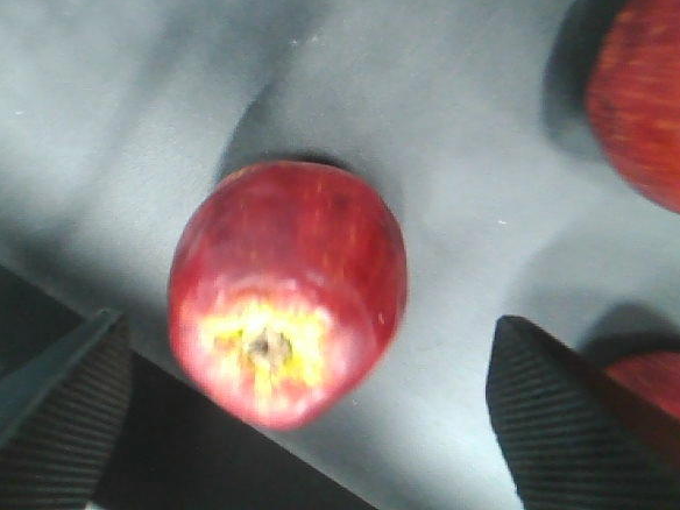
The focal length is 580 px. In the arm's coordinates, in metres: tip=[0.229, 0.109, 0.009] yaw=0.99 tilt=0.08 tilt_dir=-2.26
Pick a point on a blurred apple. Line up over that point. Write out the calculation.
Blurred apple: at (289, 289)
Where the gripper would land: (329, 272)
Offset right in the image ≈ -0.010 m
Offset up in the image ≈ -0.004 m
Image right, in the arm's axes = (cos(yaw), sin(yaw)) = (cos(0.99), sin(0.99)) = (0.549, 0.836)
Image up, in the arm's axes = (-sin(yaw), cos(yaw)) = (-0.836, 0.549)
Move = offset right · image right + offset up · image up = -0.010 · (0.549, 0.836) + (-0.004) · (-0.836, 0.549) = (-0.002, -0.011) m
New position = tip + move = (0.229, 0.109) + (-0.002, -0.011) = (0.227, 0.098) m
Length of the move = √((-0.002)² + (-0.011)²) = 0.011 m
Lined up before the move (within 0.02 m)? 0.011 < 0.02, so yes
